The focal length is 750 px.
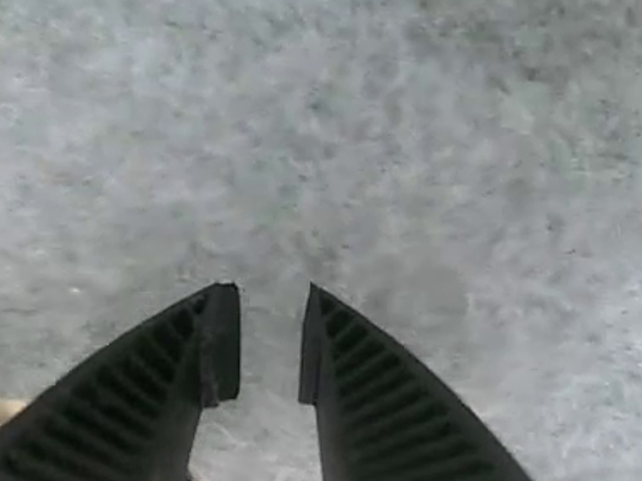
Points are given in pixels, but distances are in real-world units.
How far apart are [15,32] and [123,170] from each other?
0.045 metres

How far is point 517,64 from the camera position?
0.196 meters

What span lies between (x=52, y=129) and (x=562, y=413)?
0.577 ft

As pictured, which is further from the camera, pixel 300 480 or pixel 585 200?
pixel 300 480

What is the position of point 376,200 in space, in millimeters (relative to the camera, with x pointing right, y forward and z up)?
(15, 211, 11)

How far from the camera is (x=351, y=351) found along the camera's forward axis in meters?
0.116

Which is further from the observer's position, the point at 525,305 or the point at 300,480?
the point at 300,480

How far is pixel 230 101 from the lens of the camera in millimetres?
196

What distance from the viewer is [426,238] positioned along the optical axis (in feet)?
0.712

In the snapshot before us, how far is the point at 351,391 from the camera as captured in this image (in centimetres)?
10.7

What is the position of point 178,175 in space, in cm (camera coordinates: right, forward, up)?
(-3.9, 20.5, 1.8)

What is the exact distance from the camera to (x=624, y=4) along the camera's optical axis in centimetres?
19.1

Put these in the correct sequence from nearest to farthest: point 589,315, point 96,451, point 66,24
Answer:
1. point 96,451
2. point 66,24
3. point 589,315

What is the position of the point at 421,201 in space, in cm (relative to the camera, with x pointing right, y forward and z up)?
(2.8, 21.2, 1.1)

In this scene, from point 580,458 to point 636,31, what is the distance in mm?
137

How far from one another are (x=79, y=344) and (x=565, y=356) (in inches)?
5.79

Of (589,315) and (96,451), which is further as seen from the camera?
(589,315)

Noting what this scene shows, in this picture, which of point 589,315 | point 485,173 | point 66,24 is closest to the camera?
point 66,24

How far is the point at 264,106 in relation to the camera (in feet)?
0.648

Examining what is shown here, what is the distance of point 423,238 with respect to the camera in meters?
0.217

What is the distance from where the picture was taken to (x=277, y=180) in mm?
207

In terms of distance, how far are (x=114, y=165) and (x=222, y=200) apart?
3.1 cm

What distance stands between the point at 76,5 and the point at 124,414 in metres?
0.122
